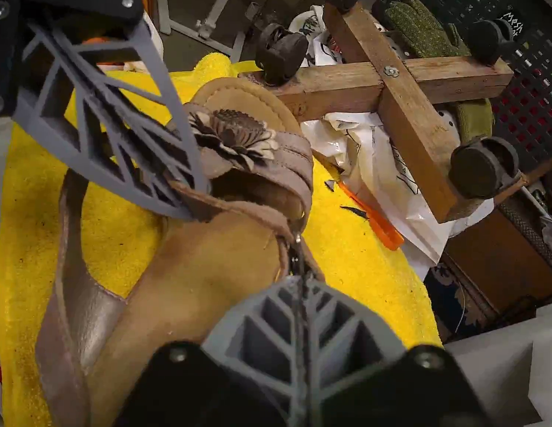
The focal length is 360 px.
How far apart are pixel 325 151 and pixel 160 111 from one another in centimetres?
17.6

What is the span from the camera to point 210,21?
6.826 ft

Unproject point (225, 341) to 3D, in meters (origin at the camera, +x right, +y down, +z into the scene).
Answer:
(-0.012, 0.029, 0.082)

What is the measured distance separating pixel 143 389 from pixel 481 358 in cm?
118.3

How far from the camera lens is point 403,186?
1.241 feet

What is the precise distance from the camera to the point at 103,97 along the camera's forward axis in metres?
0.11

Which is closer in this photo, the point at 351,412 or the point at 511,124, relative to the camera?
the point at 351,412

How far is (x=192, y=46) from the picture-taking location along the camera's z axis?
201.4cm

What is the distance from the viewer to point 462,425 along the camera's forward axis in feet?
0.18

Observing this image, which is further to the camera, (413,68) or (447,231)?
(447,231)

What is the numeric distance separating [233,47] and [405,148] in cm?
215.1

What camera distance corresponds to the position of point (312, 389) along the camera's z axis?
7.3 centimetres

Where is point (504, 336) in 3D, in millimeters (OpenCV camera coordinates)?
(664, 372, 975)

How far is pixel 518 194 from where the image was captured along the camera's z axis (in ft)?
5.24

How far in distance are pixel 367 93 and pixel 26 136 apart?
0.30m

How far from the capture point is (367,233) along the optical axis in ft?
1.09

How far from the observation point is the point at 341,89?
1.120 ft

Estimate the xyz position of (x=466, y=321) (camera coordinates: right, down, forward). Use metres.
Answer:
(0.969, 0.568, 1.756)

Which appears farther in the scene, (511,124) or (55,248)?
(511,124)

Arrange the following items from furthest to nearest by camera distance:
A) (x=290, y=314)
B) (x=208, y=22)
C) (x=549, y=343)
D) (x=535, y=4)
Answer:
(x=208, y=22)
(x=549, y=343)
(x=535, y=4)
(x=290, y=314)

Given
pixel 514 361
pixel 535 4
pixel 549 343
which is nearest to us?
pixel 535 4

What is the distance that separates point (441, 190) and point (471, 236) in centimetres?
161.2

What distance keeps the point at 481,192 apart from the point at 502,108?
0.46 metres
